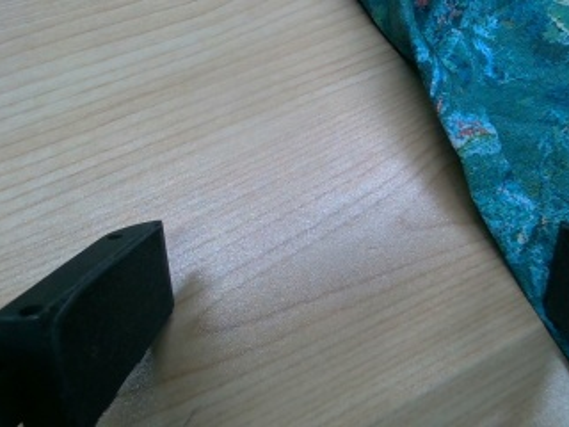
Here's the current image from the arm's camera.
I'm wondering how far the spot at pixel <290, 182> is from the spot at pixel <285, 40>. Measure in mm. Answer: Approximately 60 mm
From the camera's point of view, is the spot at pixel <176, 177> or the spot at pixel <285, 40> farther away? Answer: The spot at pixel <285, 40>
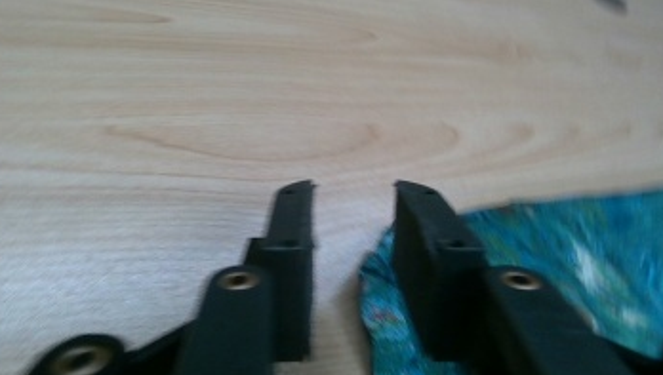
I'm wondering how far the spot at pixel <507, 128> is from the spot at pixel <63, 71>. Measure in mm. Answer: Approximately 190 mm
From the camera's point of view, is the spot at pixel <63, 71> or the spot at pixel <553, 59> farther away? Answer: The spot at pixel <553, 59>
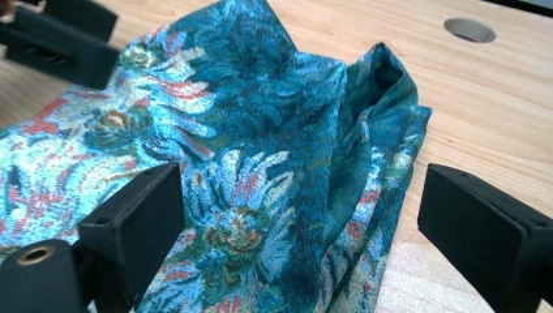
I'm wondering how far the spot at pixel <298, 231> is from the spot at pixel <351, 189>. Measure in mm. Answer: Approximately 37 mm
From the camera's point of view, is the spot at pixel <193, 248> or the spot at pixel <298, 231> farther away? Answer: The spot at pixel <193, 248>
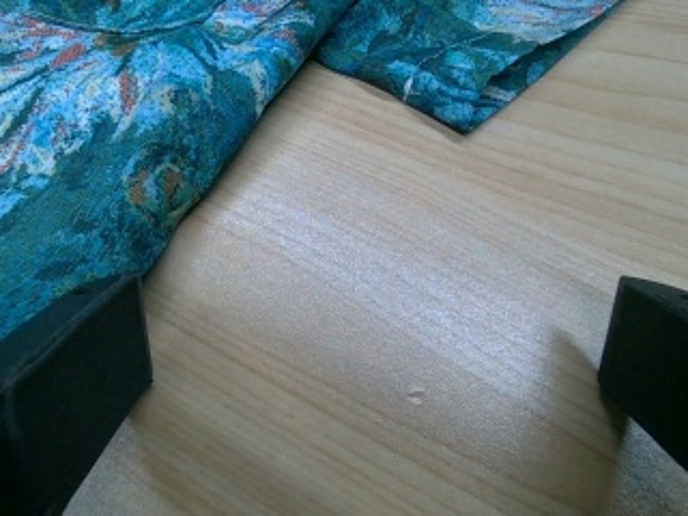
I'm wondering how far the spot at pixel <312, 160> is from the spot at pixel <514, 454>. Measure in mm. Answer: Approximately 81 mm
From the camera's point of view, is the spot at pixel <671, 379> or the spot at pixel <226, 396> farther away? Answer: The spot at pixel <226, 396>
